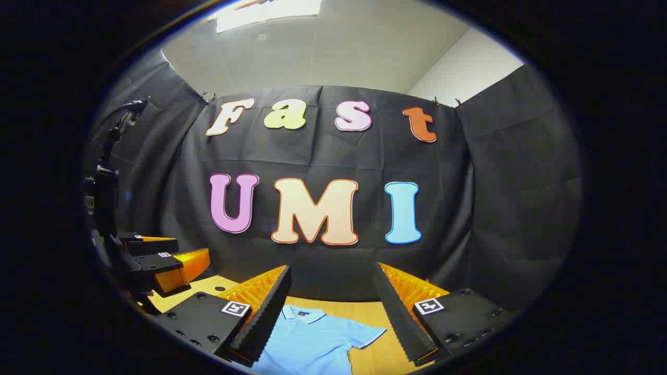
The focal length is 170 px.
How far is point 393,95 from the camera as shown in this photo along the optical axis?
931 millimetres

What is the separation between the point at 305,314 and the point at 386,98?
4.666ft

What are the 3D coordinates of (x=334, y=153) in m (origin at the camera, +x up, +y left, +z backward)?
(0.206, -0.005, -0.780)

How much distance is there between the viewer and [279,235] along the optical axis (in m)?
0.647

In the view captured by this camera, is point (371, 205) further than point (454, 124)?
No

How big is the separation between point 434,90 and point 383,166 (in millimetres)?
1659

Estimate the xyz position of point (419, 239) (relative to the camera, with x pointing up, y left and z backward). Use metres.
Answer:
(-0.249, -0.396, -0.664)

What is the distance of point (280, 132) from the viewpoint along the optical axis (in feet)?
2.515

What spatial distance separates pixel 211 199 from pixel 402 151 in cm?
96.9

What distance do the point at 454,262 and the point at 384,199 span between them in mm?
585

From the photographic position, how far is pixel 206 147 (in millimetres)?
676

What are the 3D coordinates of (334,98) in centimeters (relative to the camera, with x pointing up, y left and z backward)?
(66.1, -0.3, -88.5)

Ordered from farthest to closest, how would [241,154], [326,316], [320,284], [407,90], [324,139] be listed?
[407,90] → [324,139] → [241,154] → [320,284] → [326,316]

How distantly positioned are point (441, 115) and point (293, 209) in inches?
47.83

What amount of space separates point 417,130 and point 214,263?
4.578ft

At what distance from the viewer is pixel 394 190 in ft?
2.393

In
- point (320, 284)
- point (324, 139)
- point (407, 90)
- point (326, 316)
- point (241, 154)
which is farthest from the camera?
point (407, 90)

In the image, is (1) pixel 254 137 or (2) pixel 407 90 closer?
(1) pixel 254 137

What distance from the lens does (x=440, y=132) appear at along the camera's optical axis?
856 mm

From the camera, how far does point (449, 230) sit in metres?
0.687

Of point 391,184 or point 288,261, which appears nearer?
point 288,261

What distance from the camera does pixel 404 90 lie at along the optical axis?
6.604 feet

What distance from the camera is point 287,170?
720mm
